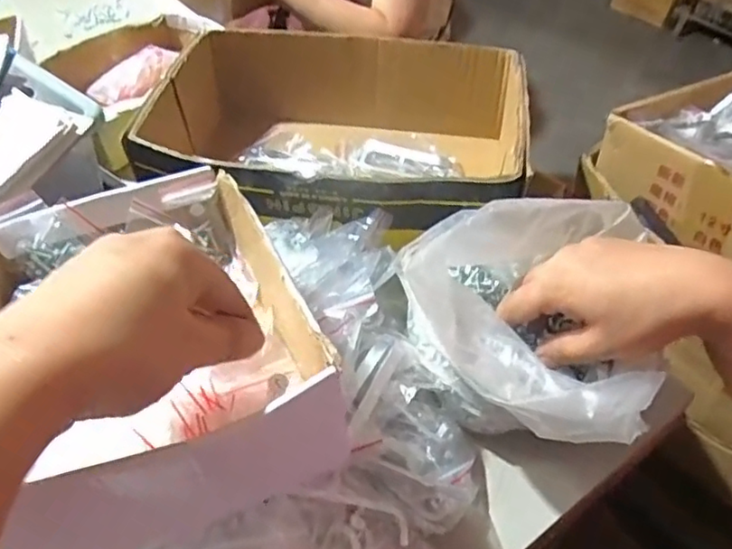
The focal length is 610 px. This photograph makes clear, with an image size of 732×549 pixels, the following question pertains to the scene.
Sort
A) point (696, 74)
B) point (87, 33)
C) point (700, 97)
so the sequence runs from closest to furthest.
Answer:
1. point (700, 97)
2. point (87, 33)
3. point (696, 74)

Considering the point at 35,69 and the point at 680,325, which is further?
the point at 35,69

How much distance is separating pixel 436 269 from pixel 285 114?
40.1cm

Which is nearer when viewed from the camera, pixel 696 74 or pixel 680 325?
pixel 680 325

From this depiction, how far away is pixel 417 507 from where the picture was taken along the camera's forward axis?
0.39 metres

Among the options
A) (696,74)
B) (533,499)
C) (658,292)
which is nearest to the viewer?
(658,292)

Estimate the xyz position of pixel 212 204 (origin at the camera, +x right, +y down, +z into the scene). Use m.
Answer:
(-0.108, -0.049, 0.433)

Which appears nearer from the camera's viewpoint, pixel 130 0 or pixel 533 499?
pixel 533 499

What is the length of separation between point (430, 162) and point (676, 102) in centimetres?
26.8

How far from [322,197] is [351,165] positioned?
0.14 metres

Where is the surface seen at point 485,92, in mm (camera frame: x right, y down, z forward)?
(132, -200, 674)

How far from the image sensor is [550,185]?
48.62 inches

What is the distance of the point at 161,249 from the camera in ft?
0.79

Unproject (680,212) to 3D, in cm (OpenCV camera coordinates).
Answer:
(28.8, -5.7, 56.3)

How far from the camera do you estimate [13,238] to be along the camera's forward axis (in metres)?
0.39

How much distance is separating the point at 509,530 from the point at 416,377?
11.5cm

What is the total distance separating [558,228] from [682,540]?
462 millimetres

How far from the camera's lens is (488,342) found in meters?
0.39

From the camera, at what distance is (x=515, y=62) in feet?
2.01

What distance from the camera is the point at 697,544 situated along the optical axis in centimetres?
66.4

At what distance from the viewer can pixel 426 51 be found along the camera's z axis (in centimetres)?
65.2

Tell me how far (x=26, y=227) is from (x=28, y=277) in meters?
0.03

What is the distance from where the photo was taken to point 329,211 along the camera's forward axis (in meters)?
0.53
